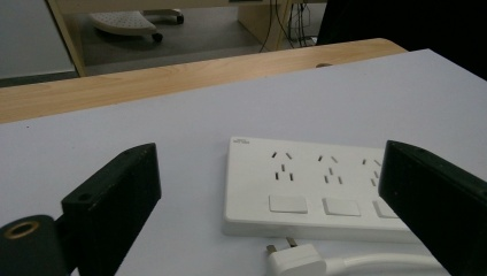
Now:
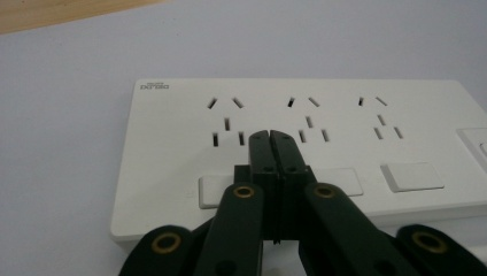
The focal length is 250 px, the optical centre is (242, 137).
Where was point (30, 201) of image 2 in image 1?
[171, 199]
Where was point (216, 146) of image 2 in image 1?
[277, 179]
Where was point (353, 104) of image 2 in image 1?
[358, 163]
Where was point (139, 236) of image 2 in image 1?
[241, 220]
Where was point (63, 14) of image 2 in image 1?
[168, 83]
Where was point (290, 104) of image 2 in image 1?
[319, 159]
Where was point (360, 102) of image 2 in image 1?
[363, 162]
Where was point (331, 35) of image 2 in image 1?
[348, 112]
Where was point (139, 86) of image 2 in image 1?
[233, 140]
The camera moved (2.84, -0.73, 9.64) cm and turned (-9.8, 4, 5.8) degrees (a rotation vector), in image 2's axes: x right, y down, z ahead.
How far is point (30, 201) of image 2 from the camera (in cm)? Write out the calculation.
Match in image 1: (171, 199)
Lens distortion: small
Corrected for the turn = (171, 199) rotated by (9.8, -4, -5.8) degrees = (159, 164)
Parallax in x = 159 - 30 = 129 px
Pixels from centre = 159 - 242 = -83 px
Depth = (focal length · move right - pixels from centre · move ahead) / parallax = (250 · 2.84 - (-83) · 9.64) / 129 = (710 - (-800.12)) / 129 = 1510.12 / 129 = 11.7 cm
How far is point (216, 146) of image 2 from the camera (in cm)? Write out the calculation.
Match in image 1: (277, 179)
Lens distortion: small
Corrected for the turn = (277, 179) rotated by (9.8, -4, -5.8) degrees = (261, 133)
Parallax in x = 261 - 216 = 45 px
Pixels from centre = 261 - 242 = 19 px
Depth = (focal length · move right - pixels from centre · move ahead) / parallax = (250 · 2.84 - 19 · 9.64) / 45 = (710 - 183.16) / 45 = 526.84 / 45 = 11.7 cm
